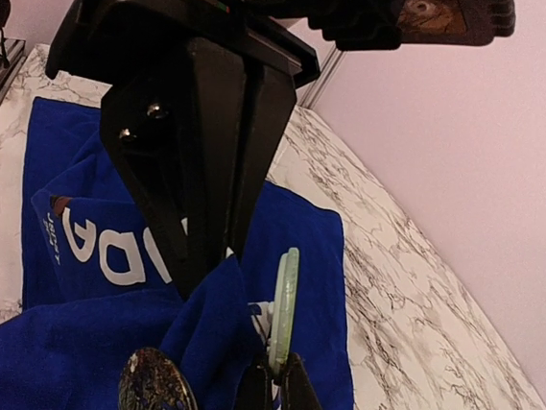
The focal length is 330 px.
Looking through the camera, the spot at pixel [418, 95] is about 24.7 in away.
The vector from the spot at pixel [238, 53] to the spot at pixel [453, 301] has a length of 20.4 in.
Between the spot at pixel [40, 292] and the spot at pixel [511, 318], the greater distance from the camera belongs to the spot at pixel [511, 318].
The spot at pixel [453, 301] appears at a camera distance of 18.2 in.
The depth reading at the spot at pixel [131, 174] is 4.3 in.
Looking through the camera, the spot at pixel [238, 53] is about 3.7 in away.
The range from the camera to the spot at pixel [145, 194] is 4.2 in.
